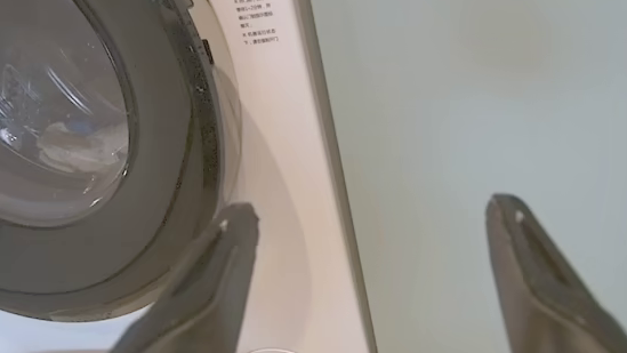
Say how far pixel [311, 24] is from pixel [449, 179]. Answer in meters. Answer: Roughly 0.175 m in a straight line.
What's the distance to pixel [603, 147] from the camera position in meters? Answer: Roughly 0.435 m.
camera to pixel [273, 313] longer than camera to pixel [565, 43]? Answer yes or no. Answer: yes
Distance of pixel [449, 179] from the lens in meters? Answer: The camera is 0.475 m from pixel [449, 179].
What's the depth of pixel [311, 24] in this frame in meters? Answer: Depth: 0.437 m.
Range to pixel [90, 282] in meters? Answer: The camera is 0.567 m from pixel [90, 282].
